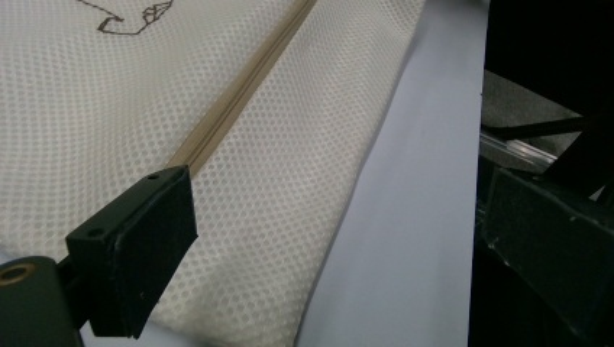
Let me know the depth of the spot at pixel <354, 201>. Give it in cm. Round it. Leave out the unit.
17
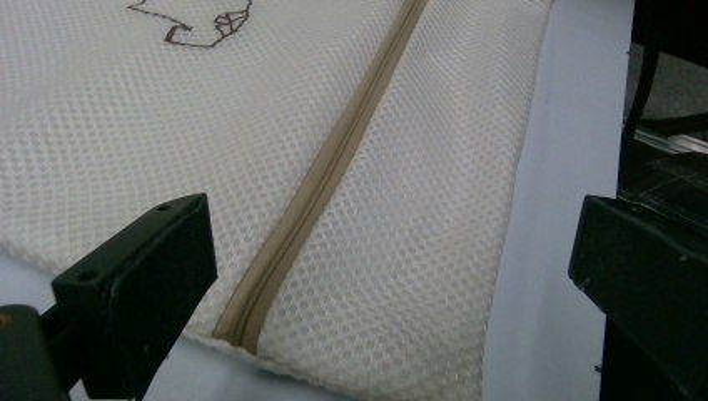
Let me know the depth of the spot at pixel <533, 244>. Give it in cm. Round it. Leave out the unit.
15
